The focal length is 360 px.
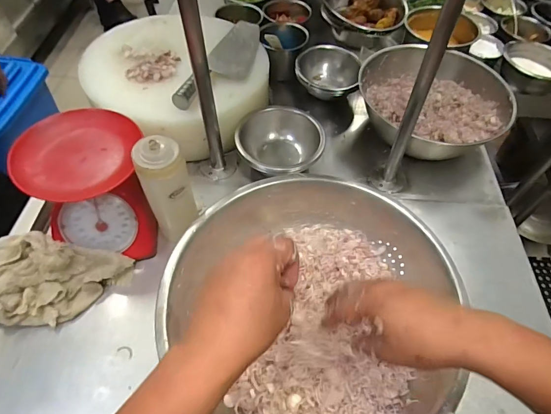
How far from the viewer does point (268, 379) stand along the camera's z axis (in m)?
0.424

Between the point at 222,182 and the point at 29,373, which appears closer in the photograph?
the point at 29,373

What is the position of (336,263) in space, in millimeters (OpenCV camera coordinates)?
(88, 81, 516)

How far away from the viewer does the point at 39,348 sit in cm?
51.6

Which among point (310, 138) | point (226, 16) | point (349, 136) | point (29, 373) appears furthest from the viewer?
point (226, 16)

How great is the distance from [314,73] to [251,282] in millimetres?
684

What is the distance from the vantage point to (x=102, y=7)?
2.180 metres

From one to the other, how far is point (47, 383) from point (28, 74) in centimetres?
142.3

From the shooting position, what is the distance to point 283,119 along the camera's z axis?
2.169 ft

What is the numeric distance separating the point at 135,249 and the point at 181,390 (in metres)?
0.367

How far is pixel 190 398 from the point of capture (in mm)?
253

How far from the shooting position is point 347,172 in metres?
0.718

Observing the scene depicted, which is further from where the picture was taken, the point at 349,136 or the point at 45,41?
the point at 45,41

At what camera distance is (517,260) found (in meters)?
0.593

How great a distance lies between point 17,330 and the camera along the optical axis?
0.529 meters

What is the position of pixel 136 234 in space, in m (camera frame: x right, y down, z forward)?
(-0.211, 0.042, 0.576)

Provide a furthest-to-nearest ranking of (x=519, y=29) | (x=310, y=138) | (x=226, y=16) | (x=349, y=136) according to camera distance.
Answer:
(x=519, y=29) > (x=226, y=16) > (x=349, y=136) > (x=310, y=138)

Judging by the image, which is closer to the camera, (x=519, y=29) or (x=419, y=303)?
(x=419, y=303)

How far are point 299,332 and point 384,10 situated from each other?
906mm

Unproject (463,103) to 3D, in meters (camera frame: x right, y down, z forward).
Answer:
(0.401, -0.221, 0.749)

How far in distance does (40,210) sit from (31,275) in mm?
120

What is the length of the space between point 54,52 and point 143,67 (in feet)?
6.833

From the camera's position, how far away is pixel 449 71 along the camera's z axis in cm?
73.9
